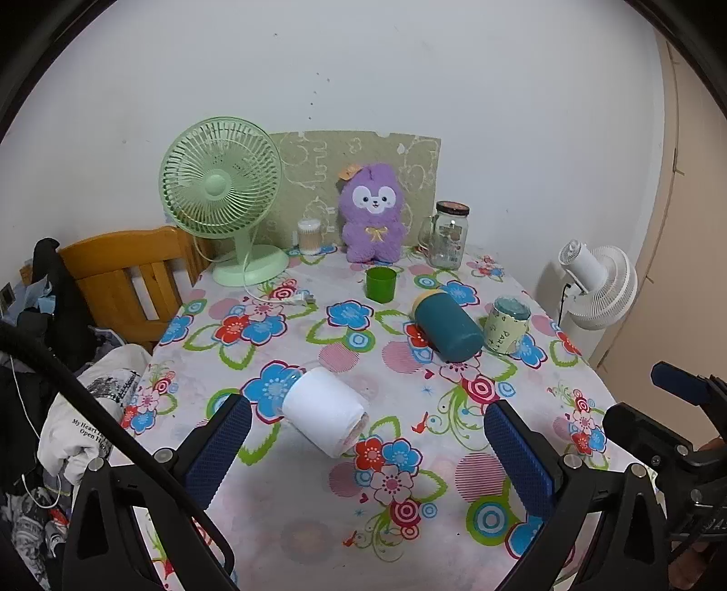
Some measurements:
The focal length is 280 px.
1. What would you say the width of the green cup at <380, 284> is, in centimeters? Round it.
Somewhere near 5 centimeters.
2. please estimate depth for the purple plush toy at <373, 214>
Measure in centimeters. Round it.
55 centimeters from the camera.
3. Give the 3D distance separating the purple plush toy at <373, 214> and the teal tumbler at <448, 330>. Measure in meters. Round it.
Roughly 0.31 meters in a straight line.
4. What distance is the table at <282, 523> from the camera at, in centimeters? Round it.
Estimated at 19 centimeters.
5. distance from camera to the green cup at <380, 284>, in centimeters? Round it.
It's 46 centimeters away.
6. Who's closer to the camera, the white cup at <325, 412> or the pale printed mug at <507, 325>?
The white cup is nearer the lens.
